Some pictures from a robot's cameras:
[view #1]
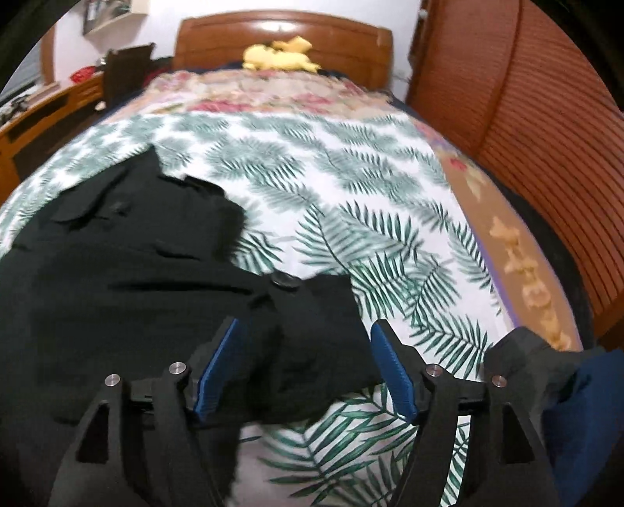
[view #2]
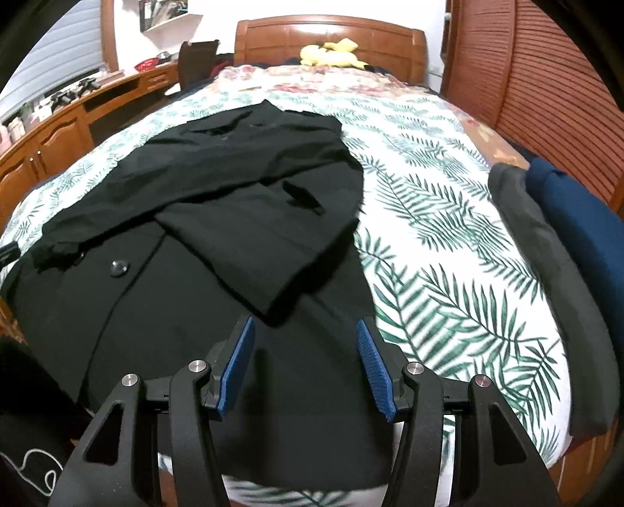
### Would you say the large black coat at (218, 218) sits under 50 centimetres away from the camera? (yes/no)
yes

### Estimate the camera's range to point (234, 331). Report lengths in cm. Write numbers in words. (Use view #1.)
ten centimetres

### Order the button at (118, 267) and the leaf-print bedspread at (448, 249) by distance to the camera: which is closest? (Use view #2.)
the button

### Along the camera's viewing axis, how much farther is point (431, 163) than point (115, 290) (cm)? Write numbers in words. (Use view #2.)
twenty-one centimetres

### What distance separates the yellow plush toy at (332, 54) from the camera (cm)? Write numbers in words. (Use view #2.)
one hundred eighteen centimetres

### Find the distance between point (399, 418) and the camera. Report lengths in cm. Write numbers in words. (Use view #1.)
fifteen centimetres

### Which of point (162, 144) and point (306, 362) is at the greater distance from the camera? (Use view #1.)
point (162, 144)

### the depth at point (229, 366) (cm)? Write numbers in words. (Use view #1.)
nine centimetres

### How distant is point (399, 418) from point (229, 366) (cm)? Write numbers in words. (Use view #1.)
fifteen centimetres

